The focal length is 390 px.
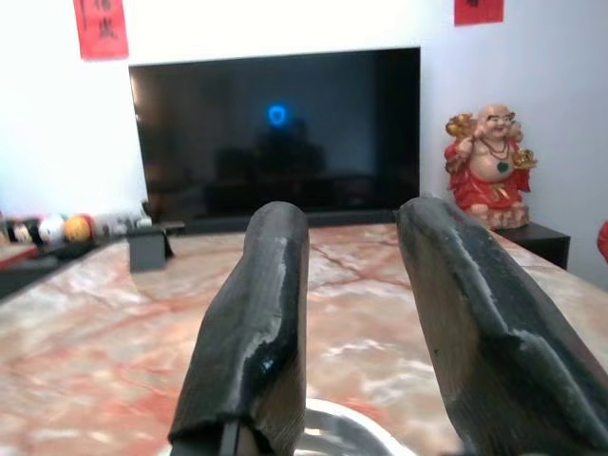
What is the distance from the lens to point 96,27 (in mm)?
1489

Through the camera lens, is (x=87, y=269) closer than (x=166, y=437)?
No

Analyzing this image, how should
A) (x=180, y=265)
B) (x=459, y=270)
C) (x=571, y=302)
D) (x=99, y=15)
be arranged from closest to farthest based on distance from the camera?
(x=459, y=270), (x=571, y=302), (x=180, y=265), (x=99, y=15)

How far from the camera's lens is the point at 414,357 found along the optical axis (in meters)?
0.375

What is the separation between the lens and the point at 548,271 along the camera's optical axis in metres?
0.570

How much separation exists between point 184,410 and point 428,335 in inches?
2.22

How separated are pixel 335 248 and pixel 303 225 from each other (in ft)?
2.153

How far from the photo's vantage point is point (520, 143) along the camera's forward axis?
158.3 cm

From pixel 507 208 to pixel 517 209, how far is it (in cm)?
4.2

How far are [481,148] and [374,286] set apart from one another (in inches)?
41.50

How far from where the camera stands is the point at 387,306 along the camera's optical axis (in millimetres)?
488

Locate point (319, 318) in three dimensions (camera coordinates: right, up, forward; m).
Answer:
(0.019, -0.115, 0.471)

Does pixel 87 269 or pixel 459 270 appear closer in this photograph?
pixel 459 270

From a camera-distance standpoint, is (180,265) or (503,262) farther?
(180,265)

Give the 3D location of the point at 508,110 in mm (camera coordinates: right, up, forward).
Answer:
(741, 411, 1386)

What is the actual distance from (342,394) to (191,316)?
24.9cm

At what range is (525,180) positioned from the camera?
1.442 meters

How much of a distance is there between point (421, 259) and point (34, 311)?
2.122ft

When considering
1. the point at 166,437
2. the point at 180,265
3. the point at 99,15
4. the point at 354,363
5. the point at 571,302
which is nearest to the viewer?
the point at 166,437

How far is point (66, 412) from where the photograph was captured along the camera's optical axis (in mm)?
336

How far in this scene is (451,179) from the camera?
145.8 cm

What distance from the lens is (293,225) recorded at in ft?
0.292

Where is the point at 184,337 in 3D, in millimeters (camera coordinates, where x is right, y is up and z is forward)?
(-139, -133, 450)
